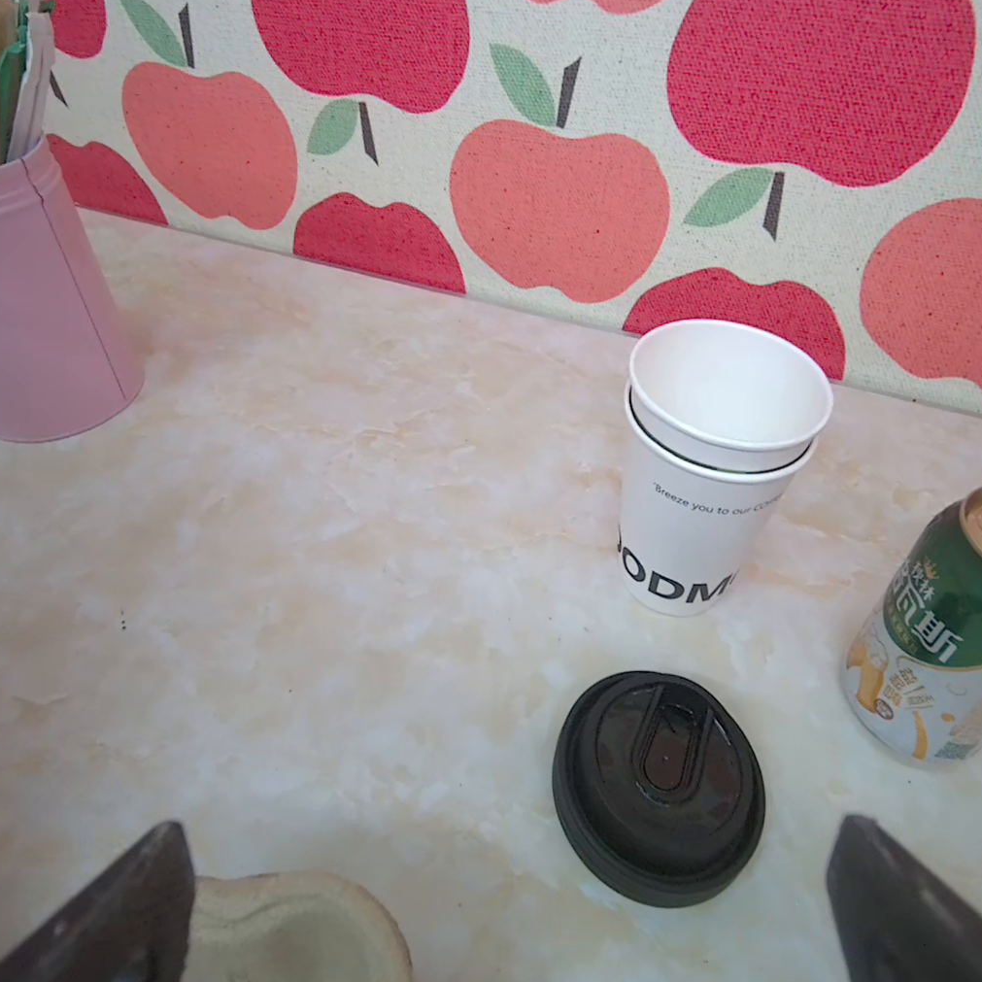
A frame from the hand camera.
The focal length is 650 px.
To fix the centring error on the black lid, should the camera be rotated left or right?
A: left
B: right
B
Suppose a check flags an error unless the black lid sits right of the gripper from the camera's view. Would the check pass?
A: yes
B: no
A
